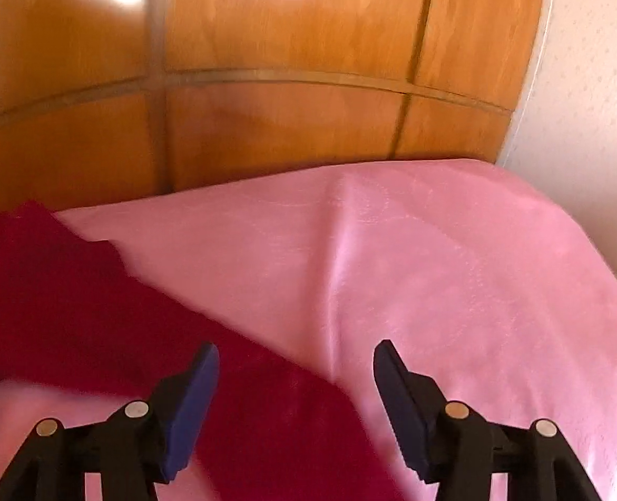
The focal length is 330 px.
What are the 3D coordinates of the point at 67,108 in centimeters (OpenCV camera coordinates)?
(-27.5, -17.2, 27.3)

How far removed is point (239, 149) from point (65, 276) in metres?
0.277

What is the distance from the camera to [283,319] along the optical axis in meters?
0.238

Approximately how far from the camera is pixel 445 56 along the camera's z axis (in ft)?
1.464

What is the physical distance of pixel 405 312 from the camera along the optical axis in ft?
0.841

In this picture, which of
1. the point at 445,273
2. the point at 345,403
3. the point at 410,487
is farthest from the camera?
the point at 445,273

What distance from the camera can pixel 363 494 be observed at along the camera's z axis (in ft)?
0.469

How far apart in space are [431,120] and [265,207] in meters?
0.378

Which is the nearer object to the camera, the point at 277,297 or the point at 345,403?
the point at 345,403

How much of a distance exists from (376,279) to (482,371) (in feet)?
0.401

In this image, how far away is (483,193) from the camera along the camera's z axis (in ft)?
1.400

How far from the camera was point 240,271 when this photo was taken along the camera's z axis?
0.890ft

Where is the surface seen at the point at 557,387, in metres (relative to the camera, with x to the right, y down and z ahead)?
(0.226, 0.116, 0.208)

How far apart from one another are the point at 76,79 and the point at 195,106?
15.5 centimetres

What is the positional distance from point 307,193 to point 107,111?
263mm

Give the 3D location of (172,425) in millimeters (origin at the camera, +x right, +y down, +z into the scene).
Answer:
(-34, 43, 67)

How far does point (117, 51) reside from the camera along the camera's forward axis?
266mm

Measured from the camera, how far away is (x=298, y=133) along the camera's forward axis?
17.47 inches

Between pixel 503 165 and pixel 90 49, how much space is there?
2.704 ft

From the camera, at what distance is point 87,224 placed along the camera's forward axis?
11.61 inches

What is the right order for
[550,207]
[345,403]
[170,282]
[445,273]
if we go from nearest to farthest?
[345,403] → [170,282] → [445,273] → [550,207]

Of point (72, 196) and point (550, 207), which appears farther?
point (550, 207)

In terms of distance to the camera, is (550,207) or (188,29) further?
(550,207)
